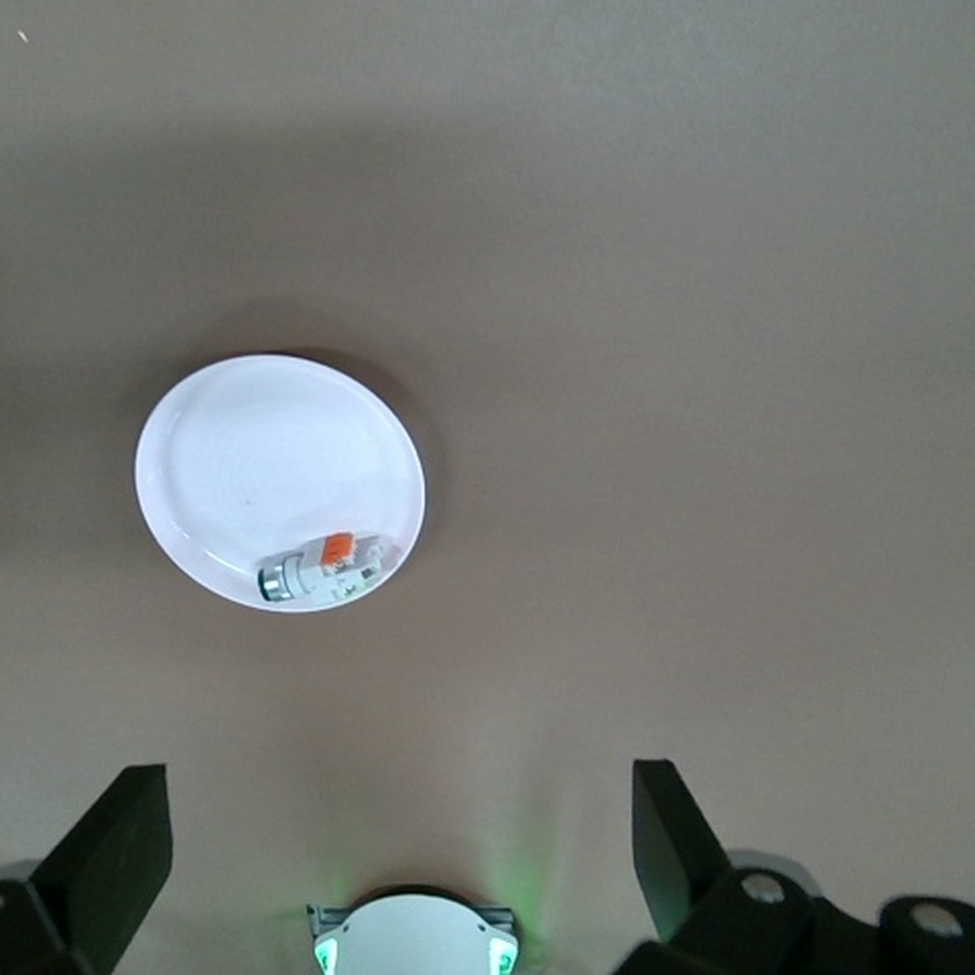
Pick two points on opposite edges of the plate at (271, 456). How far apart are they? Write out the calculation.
True span ~ 18.4 cm
Edges: (137, 484), (423, 484)
Span in pixels = 423 - 137 = 286 px
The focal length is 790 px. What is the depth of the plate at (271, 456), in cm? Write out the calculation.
Distance = focal length * true span / span in pixels = 790 * 18.4 / 286 = 50.8 cm
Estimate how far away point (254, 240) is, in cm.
44.8
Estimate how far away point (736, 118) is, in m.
0.415
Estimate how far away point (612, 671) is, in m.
0.588
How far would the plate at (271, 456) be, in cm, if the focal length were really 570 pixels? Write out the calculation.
Distance = focal length * true span / span in pixels = 570 * 18.4 / 286 = 36.7 cm
